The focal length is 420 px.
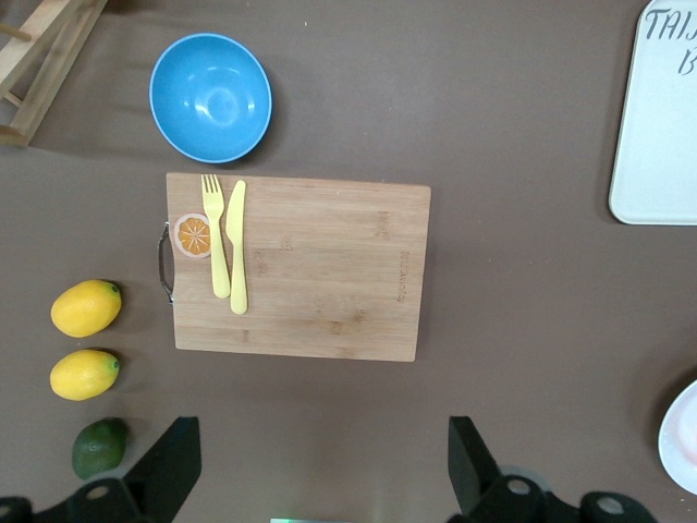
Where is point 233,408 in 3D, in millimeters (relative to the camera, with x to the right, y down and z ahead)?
(-171, 205, 608)

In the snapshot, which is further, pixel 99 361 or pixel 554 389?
pixel 554 389

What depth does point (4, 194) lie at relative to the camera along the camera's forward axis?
0.54m

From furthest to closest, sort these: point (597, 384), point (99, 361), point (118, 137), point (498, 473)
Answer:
point (597, 384), point (99, 361), point (118, 137), point (498, 473)

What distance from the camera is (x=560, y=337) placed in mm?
581

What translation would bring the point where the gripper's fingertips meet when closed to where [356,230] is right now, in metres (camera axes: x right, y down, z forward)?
(0.016, -0.107, 0.368)

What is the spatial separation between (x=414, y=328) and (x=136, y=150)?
0.42m

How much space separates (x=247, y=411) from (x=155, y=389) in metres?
0.14

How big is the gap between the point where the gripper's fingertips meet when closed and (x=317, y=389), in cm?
45.2

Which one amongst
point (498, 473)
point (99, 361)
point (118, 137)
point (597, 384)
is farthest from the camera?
point (597, 384)

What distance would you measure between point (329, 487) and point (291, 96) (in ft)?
1.83

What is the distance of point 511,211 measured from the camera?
540 mm

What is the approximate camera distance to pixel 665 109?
50.6 centimetres

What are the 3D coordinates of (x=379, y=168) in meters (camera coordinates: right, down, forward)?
(0.034, -0.122, 0.527)

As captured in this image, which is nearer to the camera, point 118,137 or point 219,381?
point 118,137

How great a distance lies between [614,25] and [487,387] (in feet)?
1.57

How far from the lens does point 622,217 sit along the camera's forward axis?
1.760ft

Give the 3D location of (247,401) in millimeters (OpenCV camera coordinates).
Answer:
(-150, 194, 605)

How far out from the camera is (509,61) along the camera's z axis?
0.50m

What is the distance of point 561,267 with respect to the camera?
0.56 meters

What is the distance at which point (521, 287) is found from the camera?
1.849ft

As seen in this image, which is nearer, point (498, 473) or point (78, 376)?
point (498, 473)

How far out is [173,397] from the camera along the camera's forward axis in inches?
23.78

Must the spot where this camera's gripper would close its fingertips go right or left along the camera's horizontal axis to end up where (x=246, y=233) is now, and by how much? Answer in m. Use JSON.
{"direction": "left", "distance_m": 0.123}

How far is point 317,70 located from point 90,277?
0.40 metres

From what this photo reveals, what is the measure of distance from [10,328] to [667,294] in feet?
2.96

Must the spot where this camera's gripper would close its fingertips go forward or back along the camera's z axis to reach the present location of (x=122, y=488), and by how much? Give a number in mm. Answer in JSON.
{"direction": "back", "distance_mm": 58}
